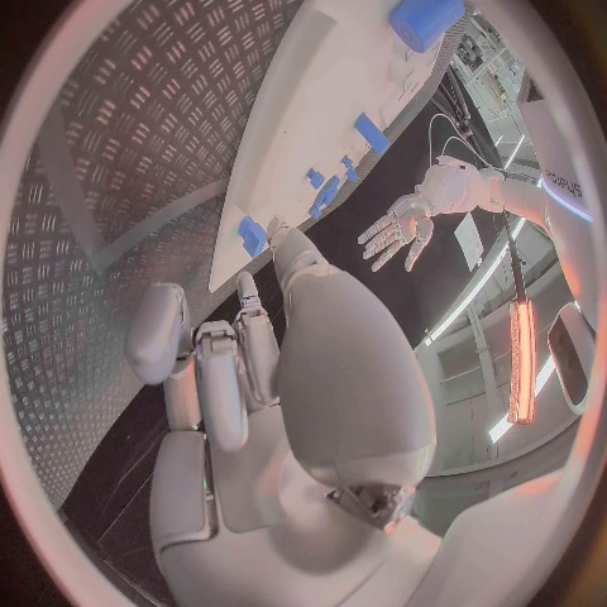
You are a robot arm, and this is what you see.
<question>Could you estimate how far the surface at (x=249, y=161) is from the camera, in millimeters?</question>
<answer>The camera is 86 mm from the surface at (x=249, y=161).</answer>
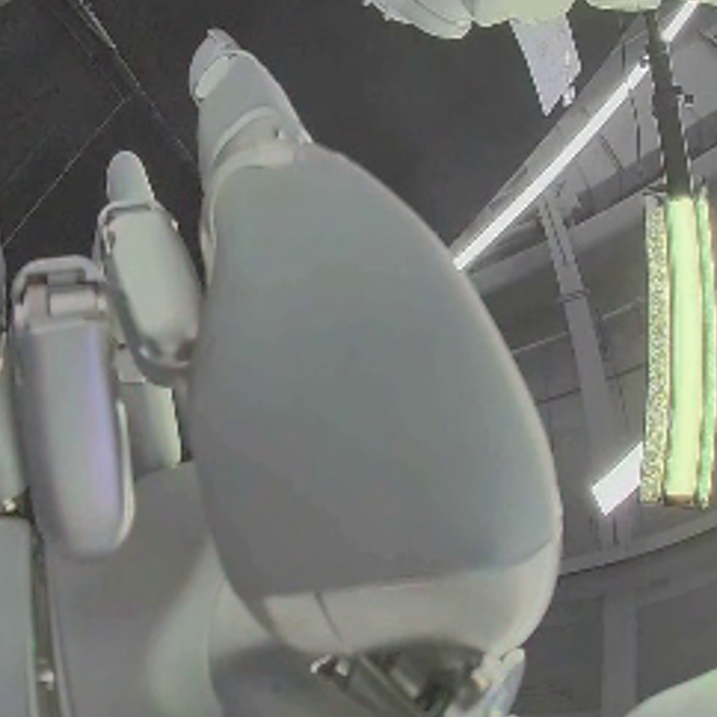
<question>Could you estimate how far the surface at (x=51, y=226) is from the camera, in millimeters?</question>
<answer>The camera is 625 mm from the surface at (x=51, y=226).</answer>
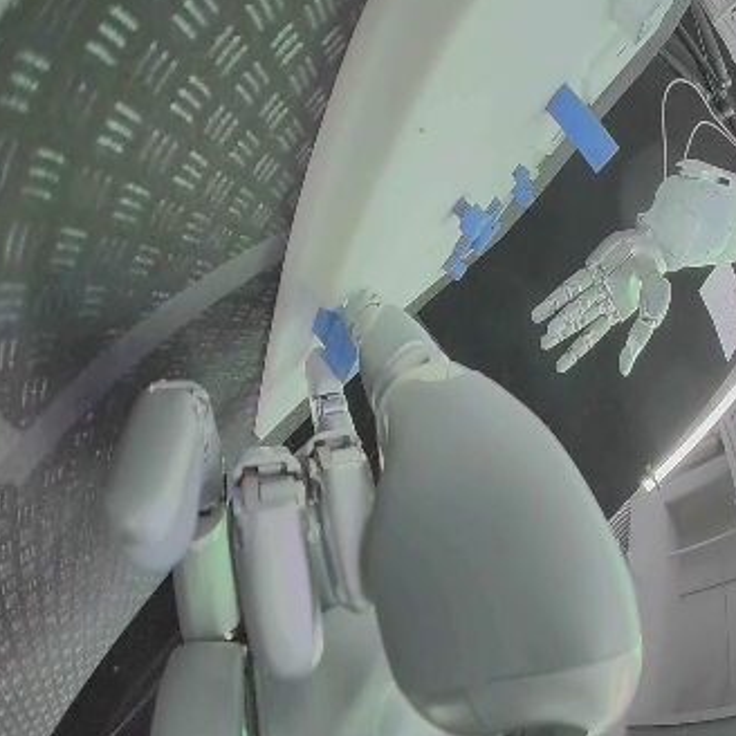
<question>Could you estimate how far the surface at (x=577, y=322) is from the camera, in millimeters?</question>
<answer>The camera is 345 mm from the surface at (x=577, y=322).</answer>
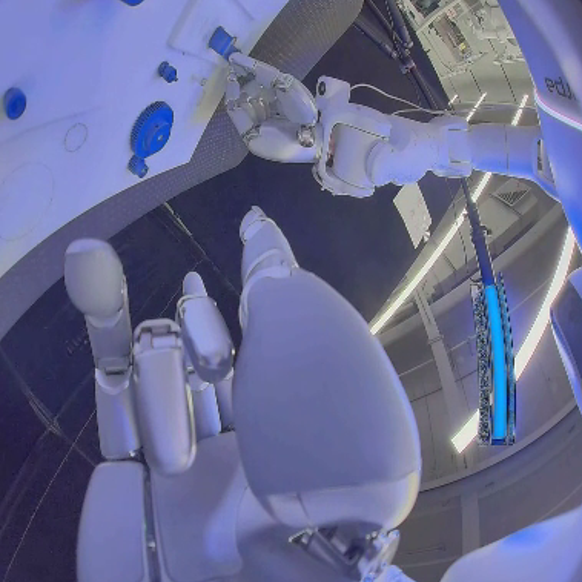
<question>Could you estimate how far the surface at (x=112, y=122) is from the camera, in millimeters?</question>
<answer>The camera is 125 mm from the surface at (x=112, y=122).</answer>
